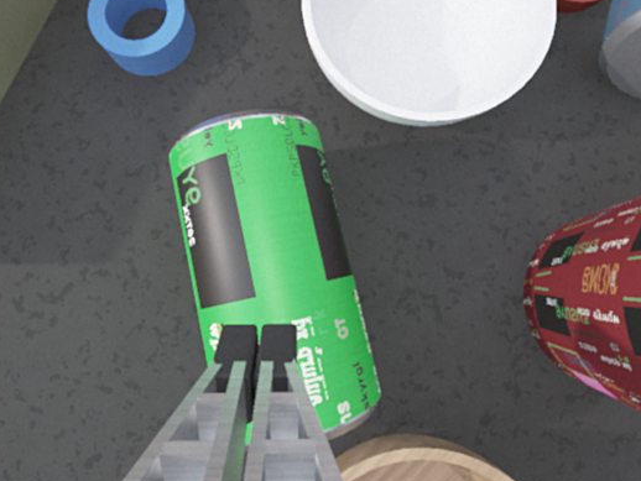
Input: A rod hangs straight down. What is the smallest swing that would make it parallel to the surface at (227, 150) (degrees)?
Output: 83
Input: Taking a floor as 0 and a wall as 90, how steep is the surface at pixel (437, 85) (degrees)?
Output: 0
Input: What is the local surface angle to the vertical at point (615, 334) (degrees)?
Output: 3
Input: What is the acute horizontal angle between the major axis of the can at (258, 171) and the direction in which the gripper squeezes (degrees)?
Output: 78
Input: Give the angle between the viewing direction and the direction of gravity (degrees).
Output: 6
